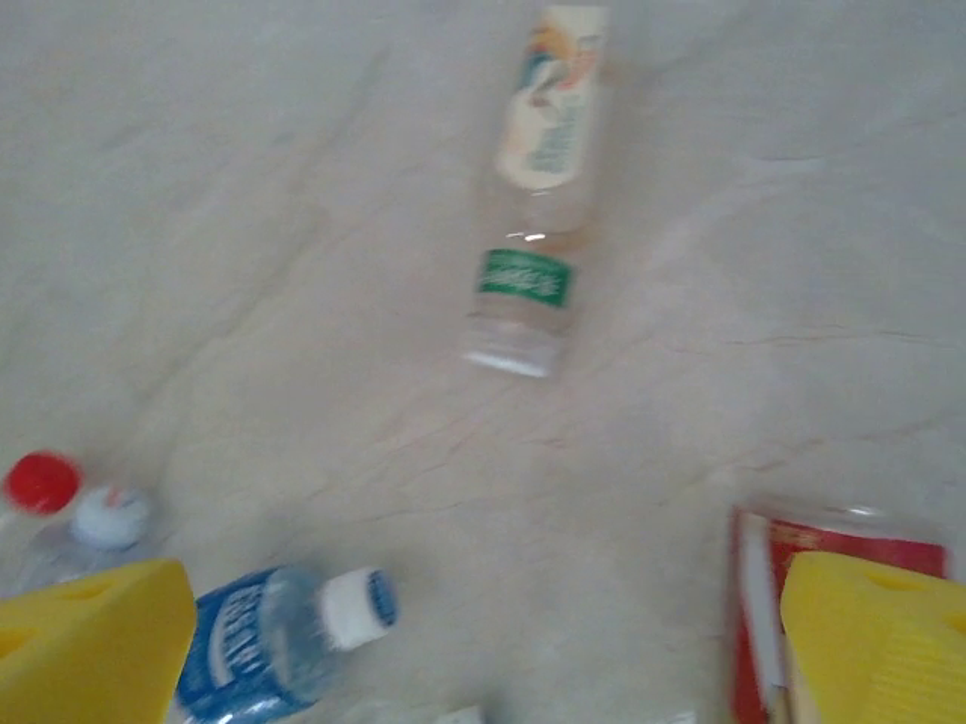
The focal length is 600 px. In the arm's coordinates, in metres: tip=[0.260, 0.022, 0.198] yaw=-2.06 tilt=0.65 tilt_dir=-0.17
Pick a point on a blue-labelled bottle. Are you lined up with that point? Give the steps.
Blue-labelled bottle: pixel (276, 629)
Going straight down, the gripper lands at: (580, 499)
Gap right in the image: about -0.124 m
Gap up in the image: about -0.051 m
Image right, in the arm's axes = (cos(yaw), sin(yaw)) = (cos(-2.06), sin(-2.06)) = (-0.470, -0.883)
Image up, in the arm's axes = (-sin(yaw), cos(yaw)) = (0.883, -0.470)
Move = gap right * image right + gap up * image up = -0.124 * (-0.470, -0.883) + (-0.051) * (0.883, -0.470) = (0.013, 0.133) m
Target = tip + move = (0.260, 0.022) + (0.013, 0.133) = (0.273, 0.155) m
Length of the move = sqrt(0.013^2 + 0.133^2) = 0.134 m
Lined up (within 0.02 m)? 0.134 >= 0.02, so no
